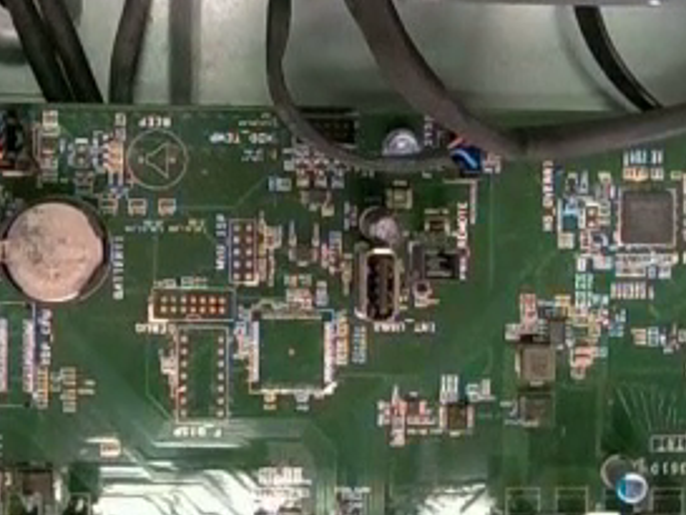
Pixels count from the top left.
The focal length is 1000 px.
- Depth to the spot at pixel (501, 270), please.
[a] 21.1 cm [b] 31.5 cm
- [a] 21.1 cm
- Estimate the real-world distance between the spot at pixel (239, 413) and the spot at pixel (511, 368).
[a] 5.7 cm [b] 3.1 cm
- [a] 5.7 cm
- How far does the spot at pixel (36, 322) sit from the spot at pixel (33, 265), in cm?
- 1.4 cm.
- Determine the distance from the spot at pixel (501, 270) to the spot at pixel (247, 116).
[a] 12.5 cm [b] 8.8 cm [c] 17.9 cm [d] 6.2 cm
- [d] 6.2 cm
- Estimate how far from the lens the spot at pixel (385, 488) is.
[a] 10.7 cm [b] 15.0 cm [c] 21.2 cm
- [c] 21.2 cm
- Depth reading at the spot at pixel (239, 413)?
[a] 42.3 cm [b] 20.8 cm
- [b] 20.8 cm
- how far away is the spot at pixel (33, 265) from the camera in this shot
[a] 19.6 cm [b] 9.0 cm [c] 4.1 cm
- [a] 19.6 cm
